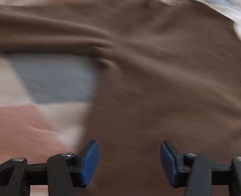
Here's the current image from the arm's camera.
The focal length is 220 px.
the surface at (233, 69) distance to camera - 44.7 cm.
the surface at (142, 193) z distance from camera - 30.1 cm.
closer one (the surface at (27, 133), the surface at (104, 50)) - The surface at (27, 133).
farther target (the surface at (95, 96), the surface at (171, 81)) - The surface at (171, 81).
